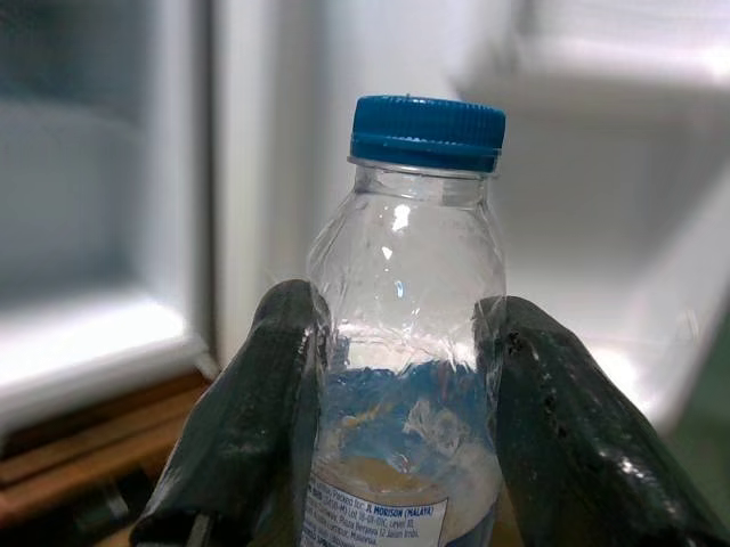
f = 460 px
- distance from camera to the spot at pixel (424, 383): 8.6 centimeters
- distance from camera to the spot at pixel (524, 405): 7.6 centimeters
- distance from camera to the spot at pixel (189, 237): 39.6 centimeters
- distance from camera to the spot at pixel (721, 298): 28.2 centimeters
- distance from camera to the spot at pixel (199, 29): 32.7 centimeters
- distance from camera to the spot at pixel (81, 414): 38.0 centimeters
